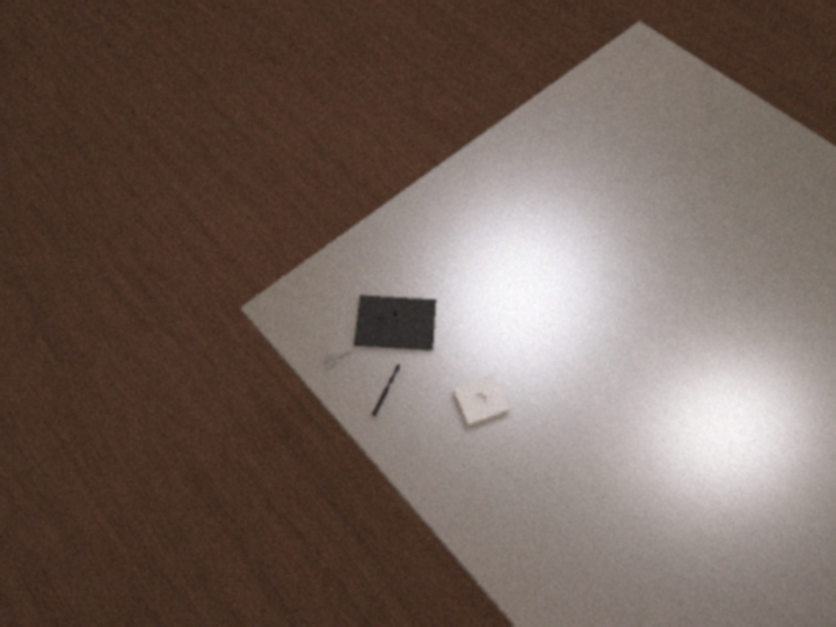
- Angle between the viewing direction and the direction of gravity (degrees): 27
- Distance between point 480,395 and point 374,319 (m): 0.22
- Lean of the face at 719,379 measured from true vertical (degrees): 90
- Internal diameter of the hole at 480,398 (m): 0.02
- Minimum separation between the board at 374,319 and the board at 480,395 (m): 0.08
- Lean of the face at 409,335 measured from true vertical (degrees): 90
